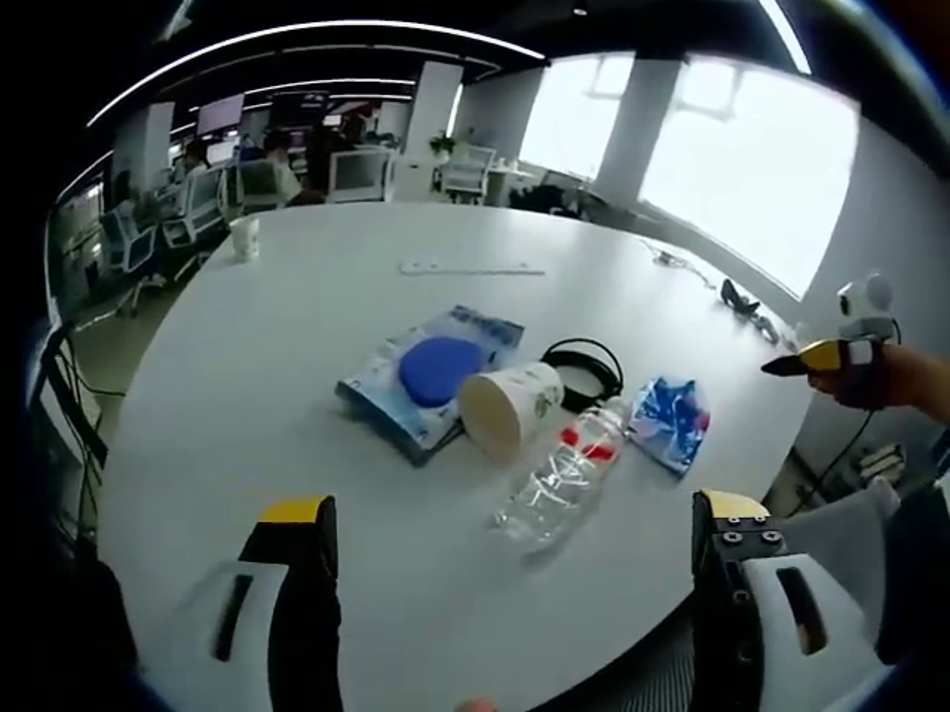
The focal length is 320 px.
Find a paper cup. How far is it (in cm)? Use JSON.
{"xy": [511, 405], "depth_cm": 23.7}
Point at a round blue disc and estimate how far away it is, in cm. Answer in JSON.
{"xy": [432, 371], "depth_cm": 31.7}
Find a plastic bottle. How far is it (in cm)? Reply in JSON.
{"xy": [564, 475], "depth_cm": 20.8}
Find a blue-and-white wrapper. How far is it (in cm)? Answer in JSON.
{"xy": [670, 422], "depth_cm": 29.6}
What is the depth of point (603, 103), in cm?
248.0
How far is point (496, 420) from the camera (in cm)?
25.2
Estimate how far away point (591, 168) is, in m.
2.909
